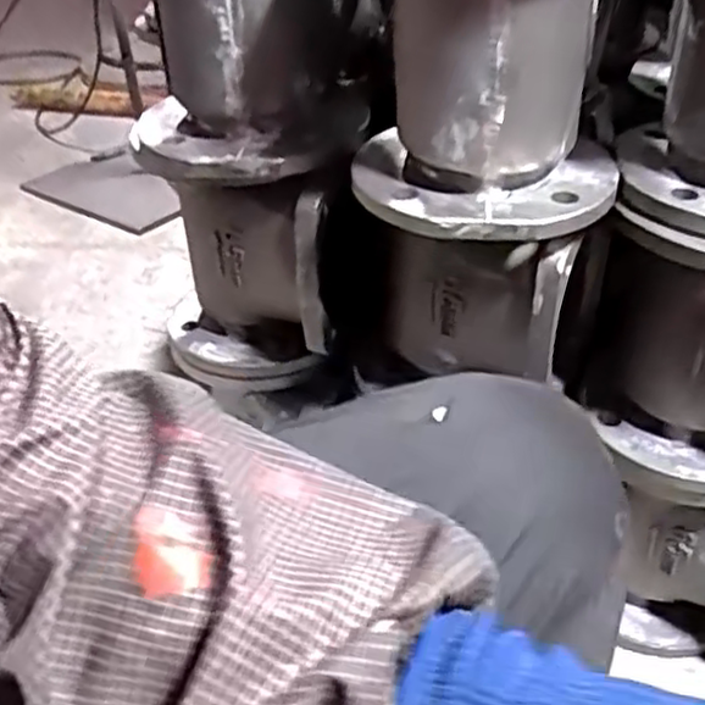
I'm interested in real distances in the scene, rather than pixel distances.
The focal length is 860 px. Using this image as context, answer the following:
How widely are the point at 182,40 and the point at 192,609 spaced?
18.49 inches

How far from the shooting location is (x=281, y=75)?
24.35 inches

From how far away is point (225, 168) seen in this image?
60.8 centimetres

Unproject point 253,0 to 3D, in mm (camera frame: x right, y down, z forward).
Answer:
(-66, -234, 565)

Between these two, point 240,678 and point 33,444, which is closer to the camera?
point 240,678

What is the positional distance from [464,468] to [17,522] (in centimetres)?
14.6

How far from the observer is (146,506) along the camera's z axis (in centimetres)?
25.2

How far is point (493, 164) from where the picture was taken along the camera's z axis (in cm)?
51.9

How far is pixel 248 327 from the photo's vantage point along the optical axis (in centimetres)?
75.2

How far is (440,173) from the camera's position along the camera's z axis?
1.782 ft

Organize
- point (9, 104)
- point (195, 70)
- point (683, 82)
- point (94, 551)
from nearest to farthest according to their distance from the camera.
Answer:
point (94, 551)
point (683, 82)
point (195, 70)
point (9, 104)

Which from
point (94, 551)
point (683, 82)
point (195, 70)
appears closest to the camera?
point (94, 551)

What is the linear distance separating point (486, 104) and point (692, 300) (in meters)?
0.20

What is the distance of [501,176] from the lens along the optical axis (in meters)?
0.53

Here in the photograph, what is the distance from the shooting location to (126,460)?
0.27 m

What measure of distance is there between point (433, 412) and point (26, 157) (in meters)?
1.55

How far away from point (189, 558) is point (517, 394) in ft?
0.46

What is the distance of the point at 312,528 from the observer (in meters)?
0.27

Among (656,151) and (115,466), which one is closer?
(115,466)

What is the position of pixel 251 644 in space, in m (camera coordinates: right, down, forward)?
(-0.026, 0.075, 0.225)

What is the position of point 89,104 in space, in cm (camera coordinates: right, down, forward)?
(-53.9, -51.0, 176.1)

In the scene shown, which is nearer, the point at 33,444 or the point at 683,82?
the point at 33,444

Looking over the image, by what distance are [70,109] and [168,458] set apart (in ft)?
5.42
